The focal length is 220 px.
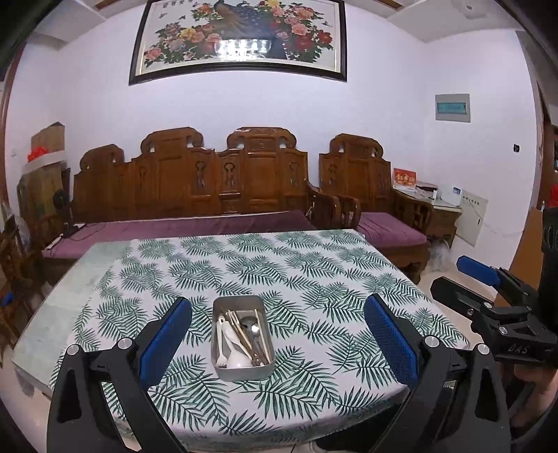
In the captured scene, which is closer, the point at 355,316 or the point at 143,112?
the point at 355,316

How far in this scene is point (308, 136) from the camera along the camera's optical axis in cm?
156.2

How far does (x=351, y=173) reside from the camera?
166.4 cm

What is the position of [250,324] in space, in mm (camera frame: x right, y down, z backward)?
(-68, 213, -487)

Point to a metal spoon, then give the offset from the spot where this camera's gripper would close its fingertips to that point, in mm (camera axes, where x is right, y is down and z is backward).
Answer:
[251, 328], offset (-64, 181, -343)

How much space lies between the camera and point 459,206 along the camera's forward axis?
1.419 meters

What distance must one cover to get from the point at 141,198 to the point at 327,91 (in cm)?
172.5

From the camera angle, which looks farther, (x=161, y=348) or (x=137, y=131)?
(x=137, y=131)

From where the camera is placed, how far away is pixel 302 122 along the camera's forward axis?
1.512 meters

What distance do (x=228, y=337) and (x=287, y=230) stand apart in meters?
0.942

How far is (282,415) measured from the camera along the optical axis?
0.934 feet

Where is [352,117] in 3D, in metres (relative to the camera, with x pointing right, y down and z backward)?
(0.622, -1.018, -1.541)

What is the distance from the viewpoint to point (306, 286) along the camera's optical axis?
0.645 metres

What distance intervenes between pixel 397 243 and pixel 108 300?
1.480 m

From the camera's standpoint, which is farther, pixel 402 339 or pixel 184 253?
pixel 184 253

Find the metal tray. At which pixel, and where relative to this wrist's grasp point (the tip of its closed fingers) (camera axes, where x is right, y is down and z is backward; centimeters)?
(242,372), offset (-6.7, 21.3, -20.2)

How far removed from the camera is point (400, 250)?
1.229 meters

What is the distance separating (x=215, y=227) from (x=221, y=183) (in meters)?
0.386

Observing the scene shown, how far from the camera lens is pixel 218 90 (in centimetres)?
130.3
